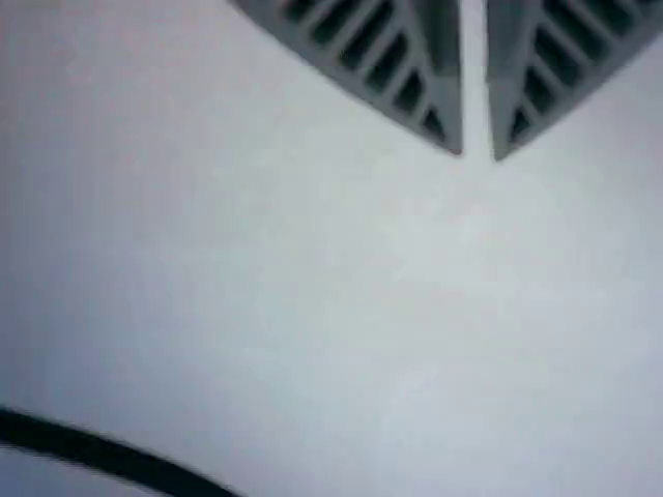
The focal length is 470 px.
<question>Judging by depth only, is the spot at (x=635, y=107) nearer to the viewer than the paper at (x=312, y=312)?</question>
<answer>no</answer>
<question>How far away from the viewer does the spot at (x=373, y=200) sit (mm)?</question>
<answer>196mm.</answer>
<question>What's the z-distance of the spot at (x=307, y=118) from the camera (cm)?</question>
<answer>Roughly 21.3cm.</answer>
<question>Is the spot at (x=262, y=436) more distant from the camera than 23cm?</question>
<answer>no</answer>
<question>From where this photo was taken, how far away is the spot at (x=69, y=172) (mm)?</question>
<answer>Close to 196mm.</answer>
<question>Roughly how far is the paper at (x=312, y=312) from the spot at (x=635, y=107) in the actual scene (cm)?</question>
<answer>Somewhere around 18.2cm.</answer>
